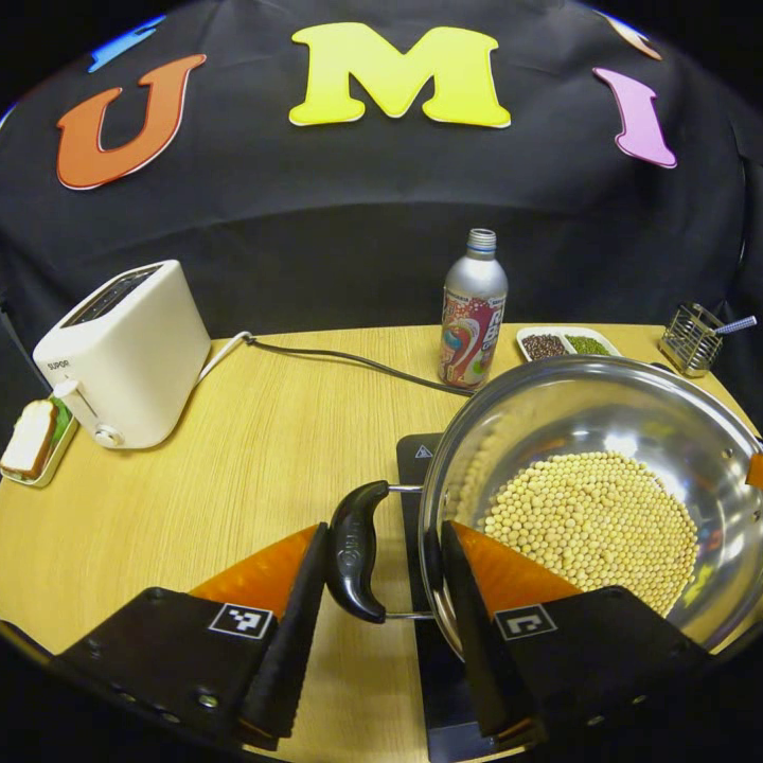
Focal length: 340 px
For my depth test, please say which of the steel pot and the drink bottle is the farther object.

drink bottle

To pick up the drink bottle, how wide is it across, in centimetres?

5.8

Where along the depth axis is the white toaster, counting from the camera, in centimetres?

22.8

How far does the black induction cooktop lie from the point of view of this shot, in centimetres?

28.0

Quick check: how far is the black induction cooktop at (415, 455) from the drink bottle at (474, 313), in centimetres?

15.2

